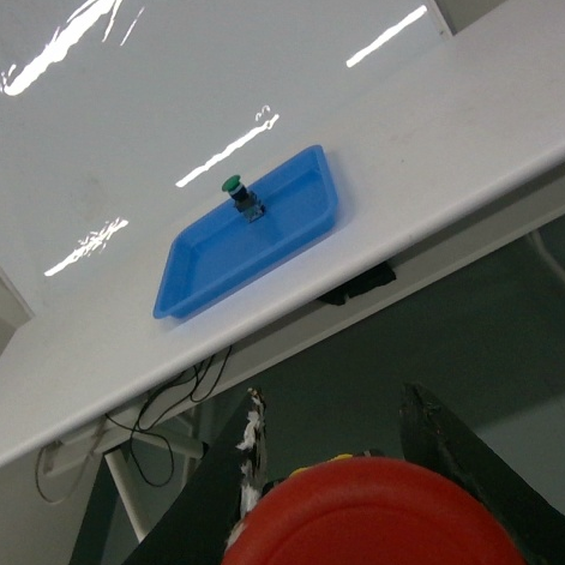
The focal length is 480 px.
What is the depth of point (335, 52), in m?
0.92
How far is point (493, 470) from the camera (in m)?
0.07
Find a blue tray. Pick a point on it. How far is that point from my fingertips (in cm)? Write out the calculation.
Where the fingertips would meet: at (335, 403), depth ~ 10.0 cm
Blue tray: at (223, 251), depth ~ 79.5 cm
Forward = object depth - fingertip depth = 79.5 - 10.0 = 69.5 cm
Right of the fingertips ~ -12.4 cm
Down from the fingertips ~ -9.4 cm
Straight-line distance = sqrt(forward**2 + right**2 + down**2) = sqrt(69.5**2 + (-12.4)**2 + (-9.4)**2) = 71.2 cm
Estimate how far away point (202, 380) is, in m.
0.88
